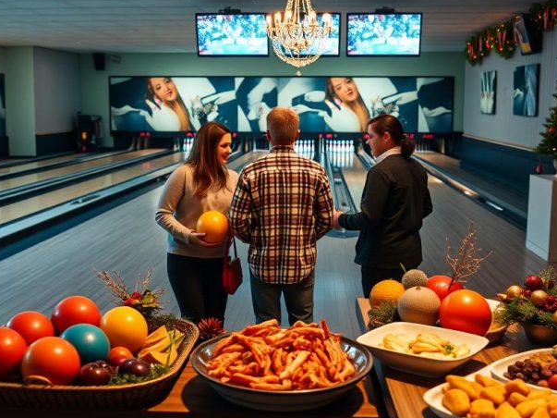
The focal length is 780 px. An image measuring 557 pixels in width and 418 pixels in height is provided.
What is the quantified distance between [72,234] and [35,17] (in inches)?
146

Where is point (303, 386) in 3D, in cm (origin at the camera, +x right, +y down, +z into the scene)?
(5, 35, 156)

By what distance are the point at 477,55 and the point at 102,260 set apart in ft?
29.1

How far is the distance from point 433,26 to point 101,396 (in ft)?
34.8

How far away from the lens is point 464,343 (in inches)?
72.5

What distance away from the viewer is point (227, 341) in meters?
1.77

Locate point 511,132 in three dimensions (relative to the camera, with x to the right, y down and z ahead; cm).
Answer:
(338, -111, 1129)

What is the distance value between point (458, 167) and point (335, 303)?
10.3m

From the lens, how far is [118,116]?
18815 mm

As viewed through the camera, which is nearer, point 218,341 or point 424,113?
point 218,341

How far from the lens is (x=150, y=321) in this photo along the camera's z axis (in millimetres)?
1954

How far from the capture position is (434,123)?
18.0 meters

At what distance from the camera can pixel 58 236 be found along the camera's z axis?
7686 millimetres

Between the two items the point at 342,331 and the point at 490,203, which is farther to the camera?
the point at 490,203

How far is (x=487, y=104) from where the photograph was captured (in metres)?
13.0

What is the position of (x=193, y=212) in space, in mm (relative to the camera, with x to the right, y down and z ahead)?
(-344, 13, 3138)

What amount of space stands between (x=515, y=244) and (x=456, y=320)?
5820 millimetres

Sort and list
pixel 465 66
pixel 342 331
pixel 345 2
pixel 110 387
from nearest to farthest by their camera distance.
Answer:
pixel 110 387 → pixel 342 331 → pixel 345 2 → pixel 465 66

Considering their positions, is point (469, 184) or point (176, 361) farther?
point (469, 184)

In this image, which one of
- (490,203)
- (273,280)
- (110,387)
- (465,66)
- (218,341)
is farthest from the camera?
(465,66)

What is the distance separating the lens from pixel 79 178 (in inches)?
500

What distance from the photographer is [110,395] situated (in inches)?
61.2

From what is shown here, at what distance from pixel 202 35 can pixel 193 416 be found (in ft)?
23.4
